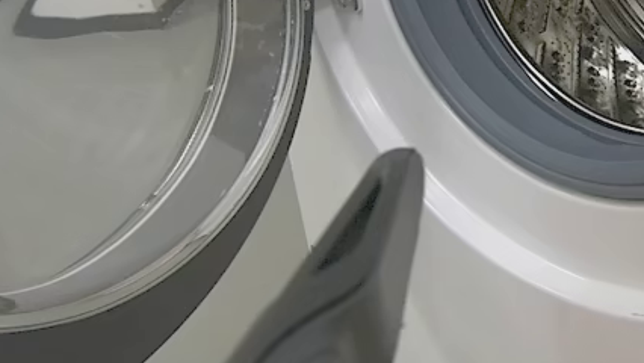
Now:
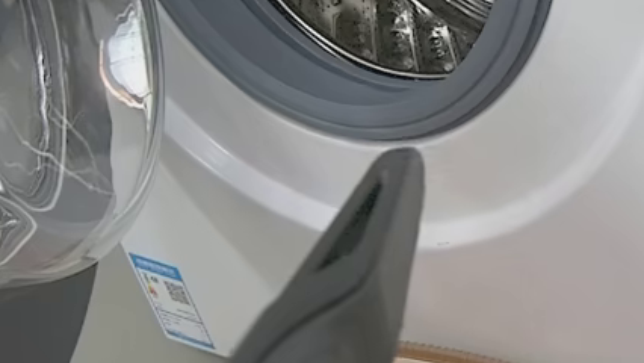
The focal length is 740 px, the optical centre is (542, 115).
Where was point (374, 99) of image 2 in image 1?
[586, 147]
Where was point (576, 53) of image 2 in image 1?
out of view
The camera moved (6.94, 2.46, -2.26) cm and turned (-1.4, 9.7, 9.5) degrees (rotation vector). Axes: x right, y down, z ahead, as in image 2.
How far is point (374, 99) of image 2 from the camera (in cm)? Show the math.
Same point in image 1: (586, 147)
Lens distortion: small
Without the rotation = (586, 147) rotated by (1.4, -9.7, -9.5) degrees = (464, 132)
Shift in x = 464 - 374 = 90 px
Pixels from centre = 464 - 542 = -78 px
Depth = (focal length * move right - pixels from centre * move ahead) / shift = (740 * 6.94 - (-78) * (-2.26)) / 90 = (5135.6 - 176.28) / 90 = 4959.32 / 90 = 55.1 cm
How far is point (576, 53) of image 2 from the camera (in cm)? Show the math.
Same point in image 1: out of view, so can't triangulate
Depth ~ 42.6 cm
